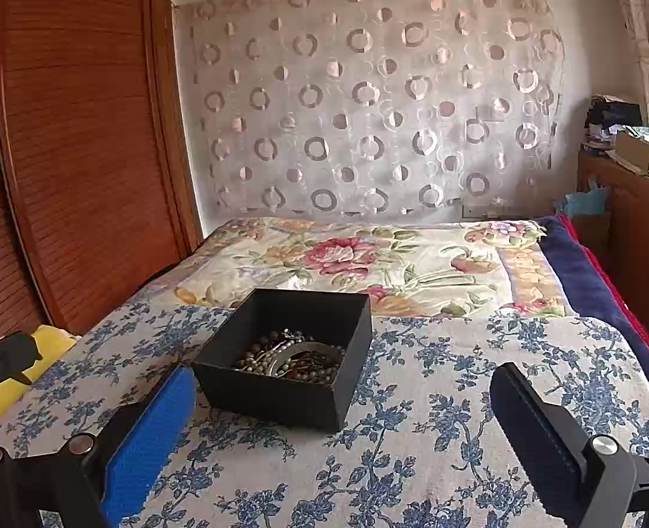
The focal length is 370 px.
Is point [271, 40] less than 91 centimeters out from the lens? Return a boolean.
false
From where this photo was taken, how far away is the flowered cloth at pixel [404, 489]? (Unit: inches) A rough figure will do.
About 8 inches.
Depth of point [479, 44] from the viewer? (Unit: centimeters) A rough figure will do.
I'd estimate 165 centimeters.
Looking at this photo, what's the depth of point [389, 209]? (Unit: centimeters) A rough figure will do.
I'd estimate 220 centimeters.
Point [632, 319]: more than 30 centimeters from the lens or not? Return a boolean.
true
